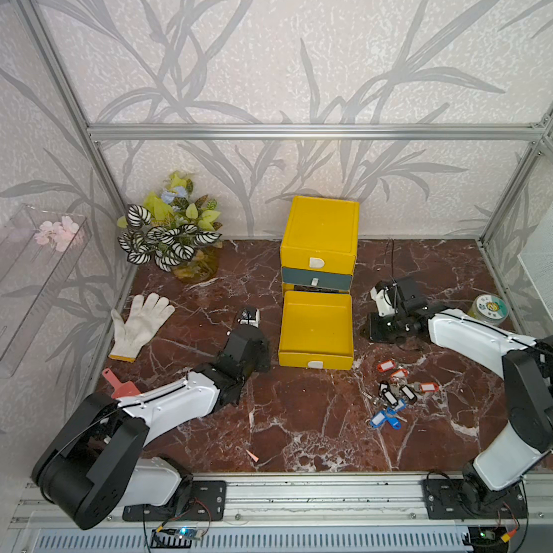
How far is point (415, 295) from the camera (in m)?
0.76
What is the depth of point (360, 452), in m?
0.81
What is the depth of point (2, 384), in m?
0.71
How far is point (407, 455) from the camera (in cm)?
80.8
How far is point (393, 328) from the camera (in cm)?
80.5
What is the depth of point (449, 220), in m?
1.23
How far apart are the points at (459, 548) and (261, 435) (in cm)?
44.2
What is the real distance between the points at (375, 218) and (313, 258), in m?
0.41
